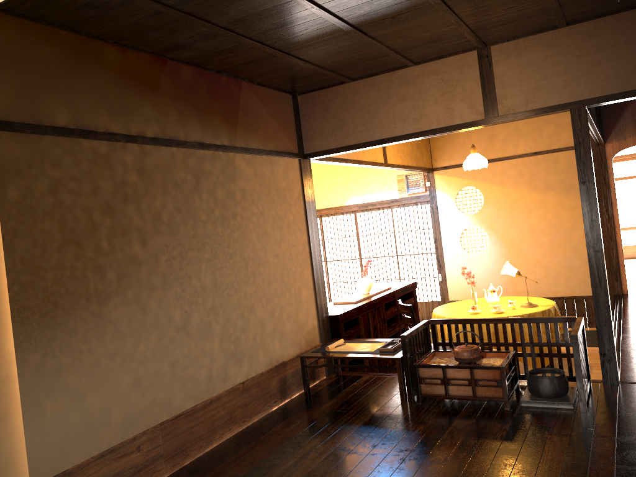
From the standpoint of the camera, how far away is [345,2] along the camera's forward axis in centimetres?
310

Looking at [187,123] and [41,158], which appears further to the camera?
[187,123]

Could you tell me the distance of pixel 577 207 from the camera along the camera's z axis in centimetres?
752

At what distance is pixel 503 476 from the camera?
110 inches

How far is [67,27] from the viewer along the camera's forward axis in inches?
118

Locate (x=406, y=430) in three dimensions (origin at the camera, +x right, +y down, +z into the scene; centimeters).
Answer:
(57, 134, 354)

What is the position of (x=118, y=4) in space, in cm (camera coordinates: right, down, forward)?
(-101, -110, 279)

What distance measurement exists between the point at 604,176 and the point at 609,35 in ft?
13.1

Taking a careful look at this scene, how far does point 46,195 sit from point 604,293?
12.0 ft

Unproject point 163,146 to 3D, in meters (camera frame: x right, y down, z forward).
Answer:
(-1.00, -0.49, 3.56)

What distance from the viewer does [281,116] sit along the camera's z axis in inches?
190

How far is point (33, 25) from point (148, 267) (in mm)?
1453

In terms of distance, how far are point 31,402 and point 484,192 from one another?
22.4 ft

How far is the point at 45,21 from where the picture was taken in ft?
9.47

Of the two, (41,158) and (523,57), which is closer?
(41,158)

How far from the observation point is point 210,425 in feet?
12.0

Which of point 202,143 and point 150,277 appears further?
point 202,143

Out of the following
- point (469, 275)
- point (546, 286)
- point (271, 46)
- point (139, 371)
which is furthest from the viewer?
point (546, 286)

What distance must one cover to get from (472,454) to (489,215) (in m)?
5.46

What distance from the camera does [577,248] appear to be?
7.55 m

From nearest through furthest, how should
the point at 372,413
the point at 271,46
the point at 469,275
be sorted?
the point at 271,46, the point at 372,413, the point at 469,275

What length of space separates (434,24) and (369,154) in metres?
2.83

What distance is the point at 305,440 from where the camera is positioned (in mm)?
3571
